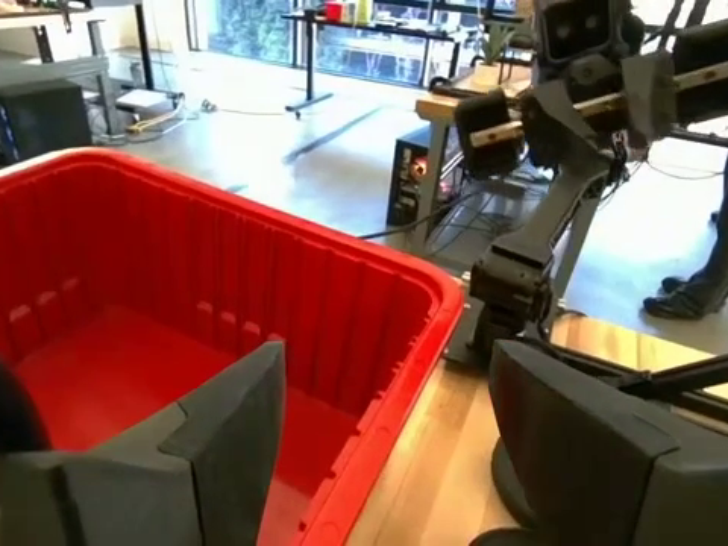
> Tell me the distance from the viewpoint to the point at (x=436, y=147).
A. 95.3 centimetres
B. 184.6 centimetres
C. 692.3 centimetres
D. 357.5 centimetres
B
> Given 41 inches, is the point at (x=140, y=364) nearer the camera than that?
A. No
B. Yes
B
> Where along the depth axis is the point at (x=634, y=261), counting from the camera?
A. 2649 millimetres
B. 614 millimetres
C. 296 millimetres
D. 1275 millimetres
A
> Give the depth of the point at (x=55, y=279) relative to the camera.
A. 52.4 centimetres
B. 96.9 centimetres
A
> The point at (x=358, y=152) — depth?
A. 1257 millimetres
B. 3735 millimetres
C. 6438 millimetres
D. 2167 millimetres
B
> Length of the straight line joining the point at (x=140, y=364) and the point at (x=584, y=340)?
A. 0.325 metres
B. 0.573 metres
B
